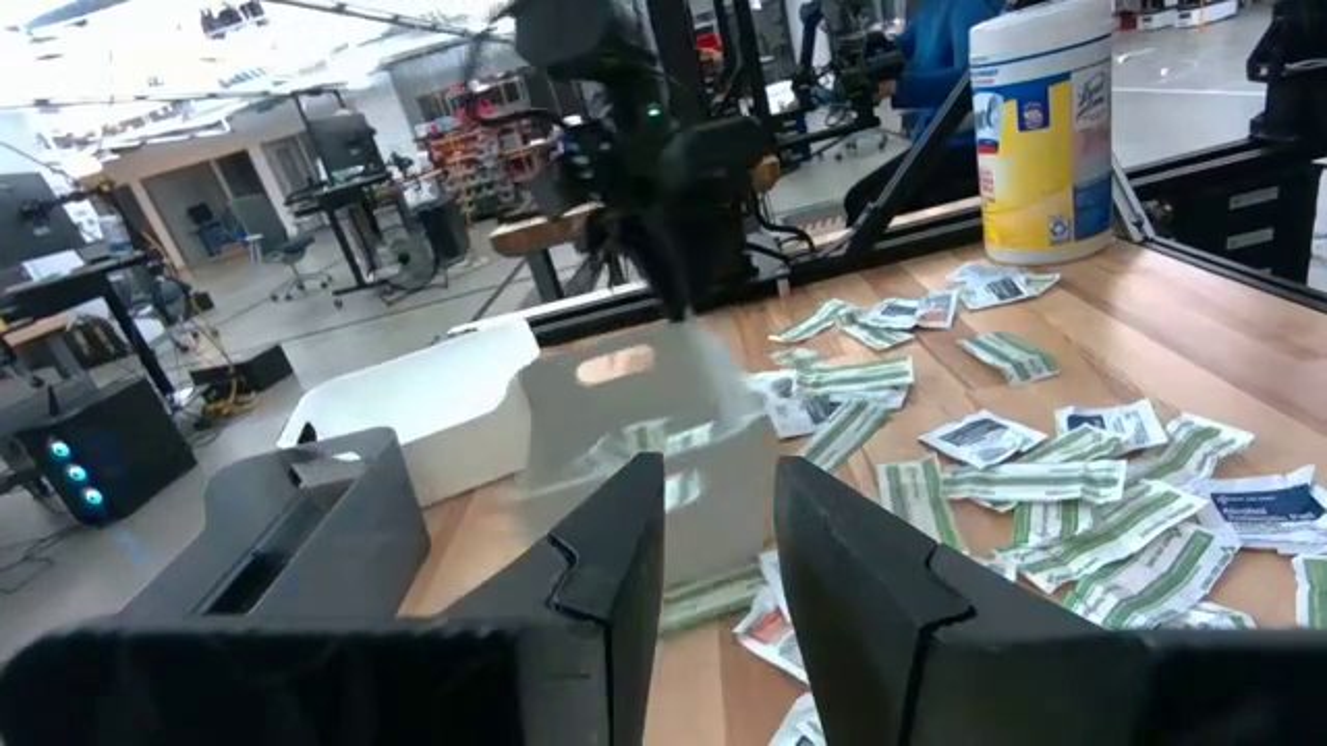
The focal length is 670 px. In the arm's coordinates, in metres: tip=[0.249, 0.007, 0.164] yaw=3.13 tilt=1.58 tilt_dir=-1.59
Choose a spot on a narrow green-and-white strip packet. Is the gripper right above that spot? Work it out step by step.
Narrow green-and-white strip packet: at (1141, 591)
Where the gripper would land: below the picture
Error right in the picture ~ 0.149 m
Error up in the picture ~ 0.138 m
Picture right, in the arm's axes = (cos(yaw), sin(yaw)) = (cos(3.13), sin(3.13)) = (-1.000, 0.012)
Picture up, in the arm's axes = (-sin(yaw), cos(yaw)) = (-0.012, -1.000)
Move = error right * picture right + error up * picture up = 0.149 * (-1.000, 0.012) + 0.138 * (-0.012, -1.000) = (-0.151, -0.136) m
Target = tip + move = (0.249, 0.007) + (-0.151, -0.136) = (0.098, -0.129) m
Length of the move = sqrt((-0.151)**2 + (-0.136)**2) = 0.203 m
Lined up (within 0.02 m)? 0.203 >= 0.02, so no
